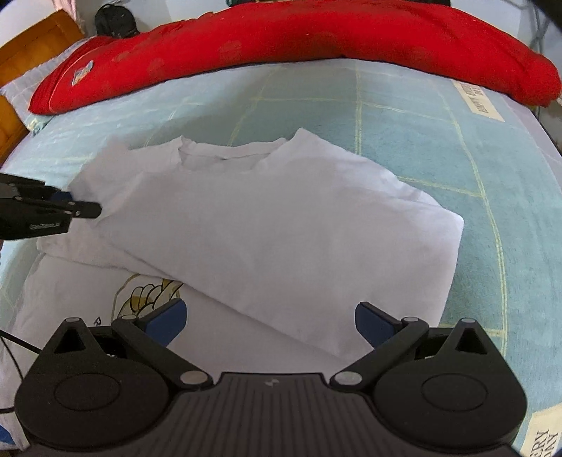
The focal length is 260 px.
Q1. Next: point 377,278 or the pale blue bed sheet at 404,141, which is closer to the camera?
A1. Point 377,278

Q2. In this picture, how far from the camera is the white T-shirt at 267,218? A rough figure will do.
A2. 0.22 m

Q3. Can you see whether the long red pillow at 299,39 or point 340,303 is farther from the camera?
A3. The long red pillow at 299,39

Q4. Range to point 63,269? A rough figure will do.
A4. 0.24 m

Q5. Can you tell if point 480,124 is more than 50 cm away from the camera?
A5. No

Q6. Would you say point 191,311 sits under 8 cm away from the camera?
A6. No

